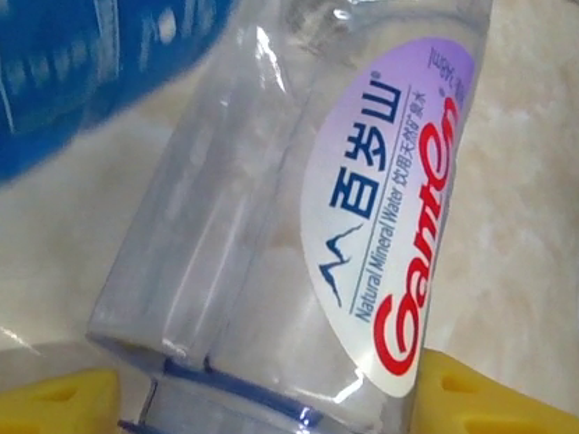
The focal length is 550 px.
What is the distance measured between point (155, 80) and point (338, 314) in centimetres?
4.1

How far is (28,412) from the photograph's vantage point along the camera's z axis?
70 millimetres

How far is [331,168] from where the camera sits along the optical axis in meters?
0.079

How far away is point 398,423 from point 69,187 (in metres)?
0.073

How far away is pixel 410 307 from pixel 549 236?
7.31 inches

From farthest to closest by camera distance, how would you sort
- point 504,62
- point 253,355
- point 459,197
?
point 504,62, point 459,197, point 253,355

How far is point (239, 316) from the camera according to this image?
0.071 m

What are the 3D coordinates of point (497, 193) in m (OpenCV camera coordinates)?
(0.079, -0.009, 0.216)

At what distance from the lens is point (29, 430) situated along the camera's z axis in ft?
0.218

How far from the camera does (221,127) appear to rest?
8.1 cm

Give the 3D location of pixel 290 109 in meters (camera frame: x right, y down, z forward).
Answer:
(0.000, -0.016, 0.082)

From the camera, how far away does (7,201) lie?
9.7 centimetres

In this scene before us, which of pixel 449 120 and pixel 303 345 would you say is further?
pixel 449 120

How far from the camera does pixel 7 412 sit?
69mm

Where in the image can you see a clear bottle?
(363, 175)

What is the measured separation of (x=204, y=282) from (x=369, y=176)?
2.8cm

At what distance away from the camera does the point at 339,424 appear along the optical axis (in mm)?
72

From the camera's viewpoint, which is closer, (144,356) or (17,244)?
(144,356)
